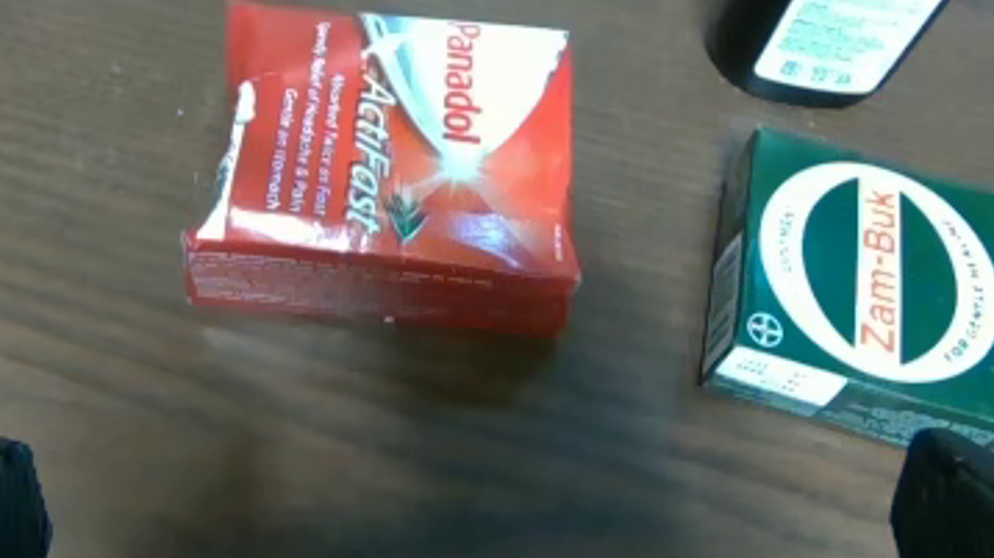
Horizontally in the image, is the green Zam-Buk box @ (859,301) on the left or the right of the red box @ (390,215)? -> Right.
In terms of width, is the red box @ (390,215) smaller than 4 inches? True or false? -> True.
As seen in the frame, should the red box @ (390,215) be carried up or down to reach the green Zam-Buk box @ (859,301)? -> Down.
